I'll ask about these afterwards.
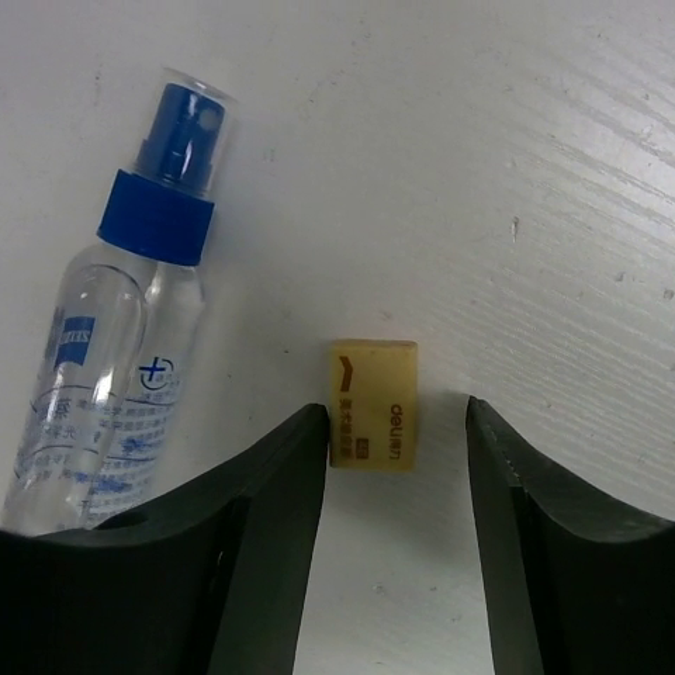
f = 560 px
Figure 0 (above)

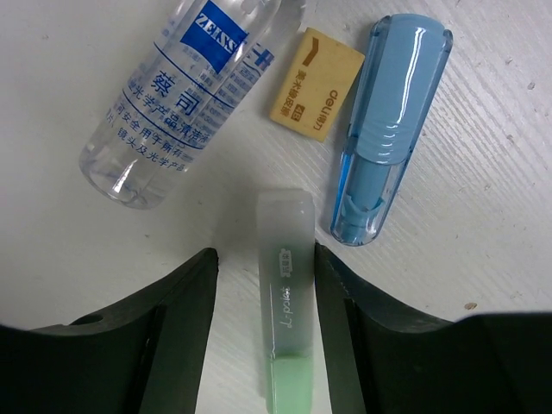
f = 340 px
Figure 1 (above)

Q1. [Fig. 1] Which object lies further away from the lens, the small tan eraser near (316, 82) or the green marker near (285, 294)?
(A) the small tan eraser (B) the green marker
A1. B

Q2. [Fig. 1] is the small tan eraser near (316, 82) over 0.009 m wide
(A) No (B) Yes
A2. B

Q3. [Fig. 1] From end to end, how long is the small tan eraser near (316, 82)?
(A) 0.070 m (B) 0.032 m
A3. B

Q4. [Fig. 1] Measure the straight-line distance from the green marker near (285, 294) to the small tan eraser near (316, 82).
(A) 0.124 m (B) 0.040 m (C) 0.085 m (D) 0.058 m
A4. C

